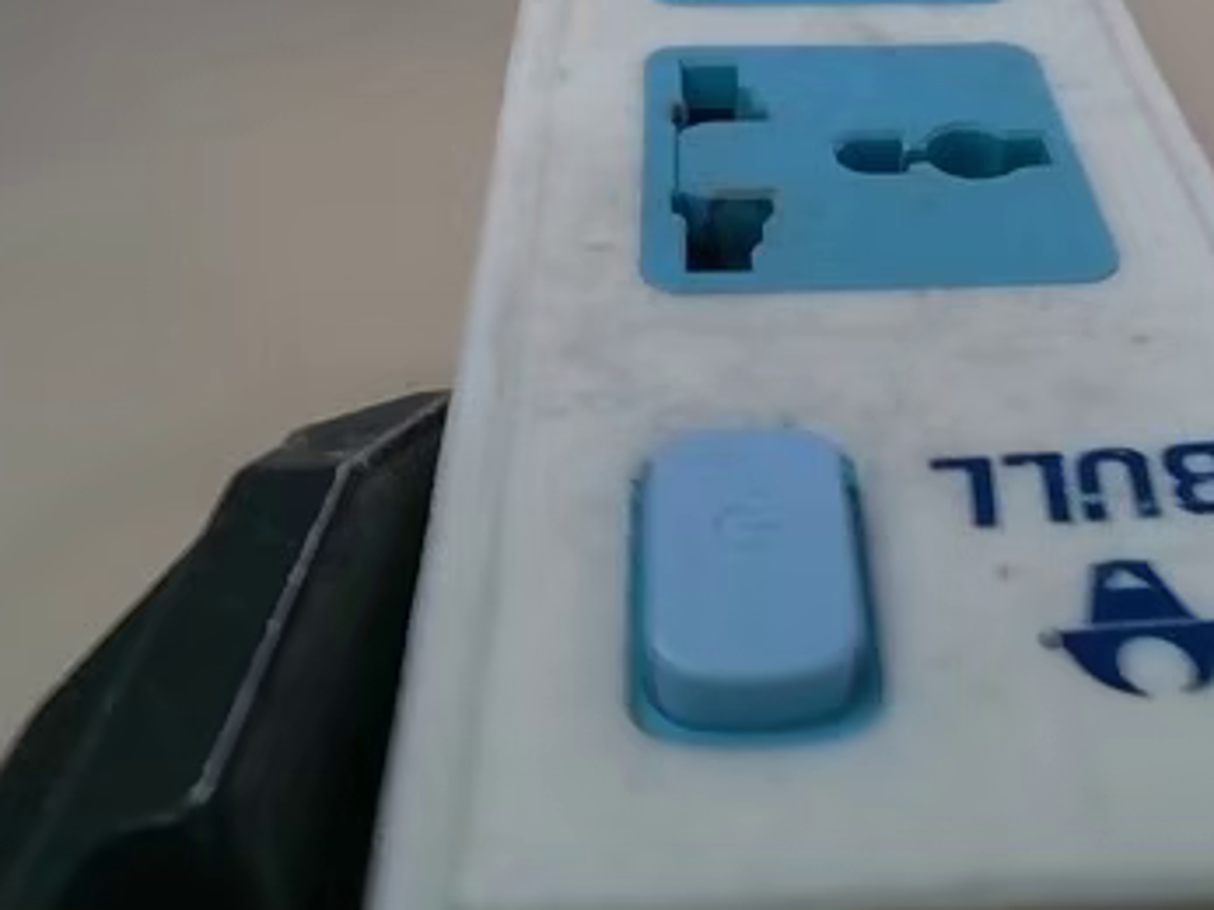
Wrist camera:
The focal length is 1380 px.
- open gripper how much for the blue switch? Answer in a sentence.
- Side to side, the width of the blue switch is about 1.1cm.
